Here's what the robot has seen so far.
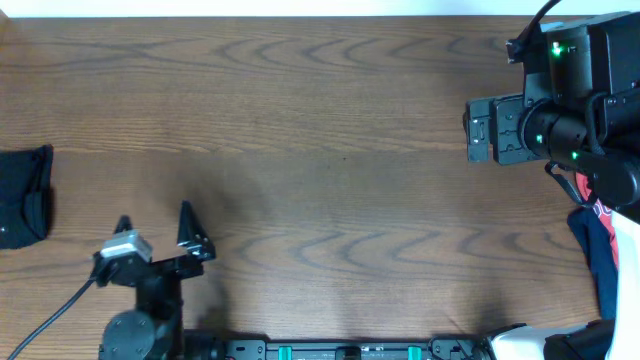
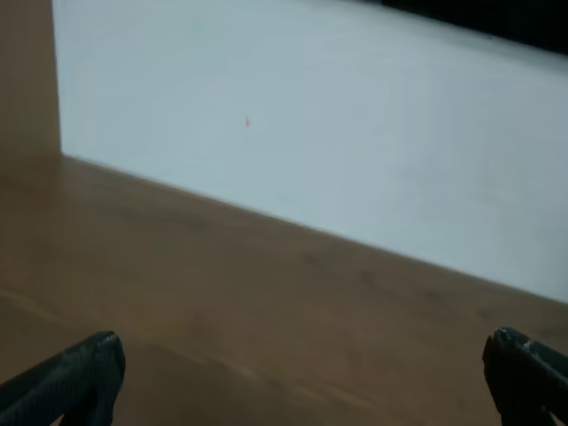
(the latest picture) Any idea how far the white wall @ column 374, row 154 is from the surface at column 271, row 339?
Around 34.6 centimeters, point to point.
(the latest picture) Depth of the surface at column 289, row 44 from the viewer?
It's 59.7 centimeters away.
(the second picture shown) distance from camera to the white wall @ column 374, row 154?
About 63.7 centimeters from the camera.
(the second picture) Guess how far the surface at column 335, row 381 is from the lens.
The depth is 42.7 centimeters.
